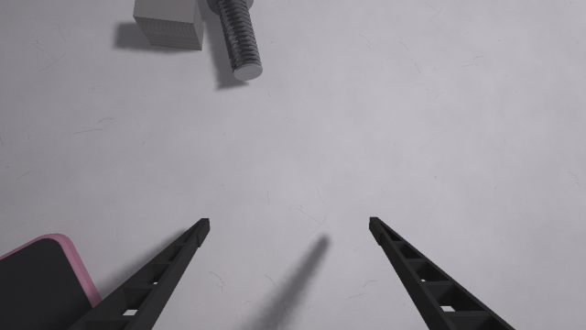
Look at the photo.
[request] Estimate how much forward motion is left before the fingertips come level with the bolt at (239, 37). Answer in millimetres. Roughly is fine. Answer in JSON.
[reply] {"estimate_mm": 44}
[request] Across and up/down, how far is the block at (170, 23) from where the TCP is pointing (millimetres)? Roughly is fine. Answer in JSON. Use signs: + is right and down.
[reply] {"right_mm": -70, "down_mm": -111}
[request] How far does the camera sit from the block at (170, 23) (millimetres)? Roughly is fine. Answer in JSON.
[reply] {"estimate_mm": 158}
